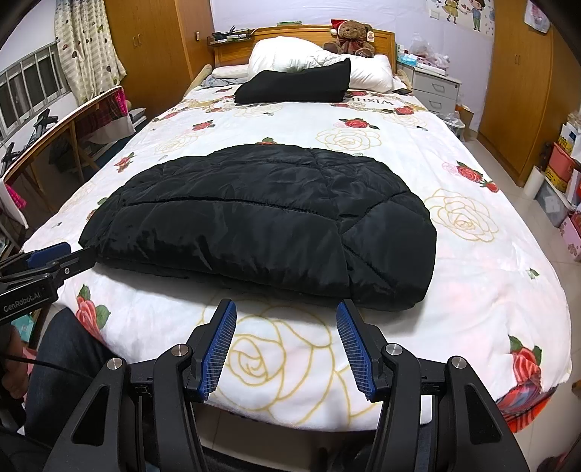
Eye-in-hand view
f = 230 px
Would you say the surface at x=118, y=260 is behind the surface at x=460, y=235, depth-wise, from the camera's view? (yes/no) -> No
What's the depth of the surface at x=448, y=158 in this frame? -> Roughly 54.6 cm
How far into the scene is the surface at x=98, y=265, counting from the camera? -> Roughly 27.6 cm
Taking 70 cm as the threshold, is the surface at x=478, y=233 beyond it from the camera? (yes/no) -> No
Can you see whether the surface at x=195, y=69 or the surface at x=140, y=354 is farther from the camera? -> The surface at x=195, y=69
Not the pixel distance, the real one: how far is the surface at x=478, y=233 from the surface at x=118, y=260? -> Roughly 57.0 cm
